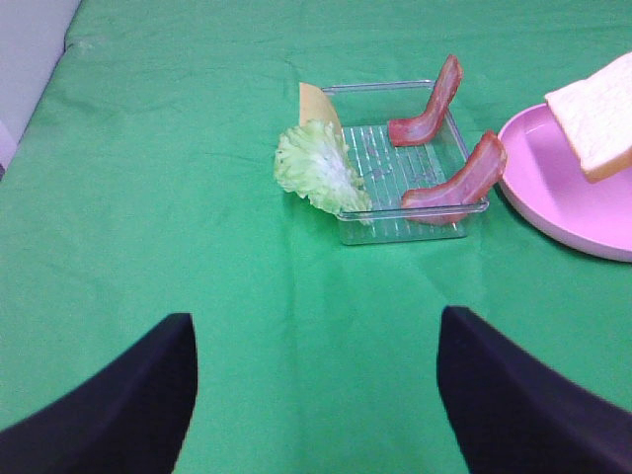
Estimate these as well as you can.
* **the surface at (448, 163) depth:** 52 centimetres
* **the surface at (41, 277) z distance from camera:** 43 centimetres
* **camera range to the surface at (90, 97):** 60 centimetres
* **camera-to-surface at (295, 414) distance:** 35 centimetres
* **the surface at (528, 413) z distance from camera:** 8 centimetres
